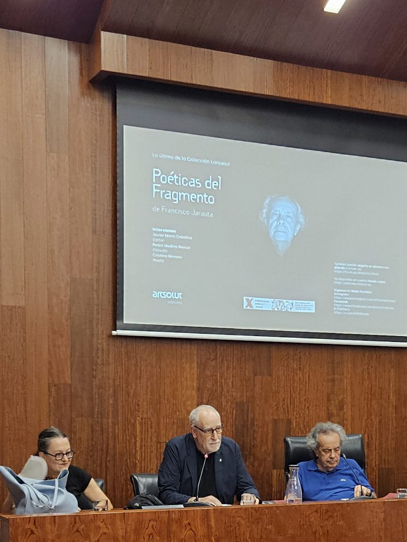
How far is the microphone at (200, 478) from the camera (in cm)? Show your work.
Edges: (205, 455), (196, 500)
Physical size across the line of sight ≈ 23.7 cm
Size in pixels = √((205 - 196)² + (500 - 455)²) = 46 px
Focal length ≈ 880 px
Distance from the camera = focal length × physical size / size in pixels = 880 × 23.7 / 46 = 453.4 cm
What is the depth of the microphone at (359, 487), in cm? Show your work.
Edges: (344, 455), (356, 498)
Physical size across the line of sight ≈ 24.2 cm
Size in pixels = √((356 - 344)² + (498 - 455)²) = 45 px
Distance from the camera = focal length × physical size / size in pixels = 880 × 24.2 / 45 = 473.2 cm
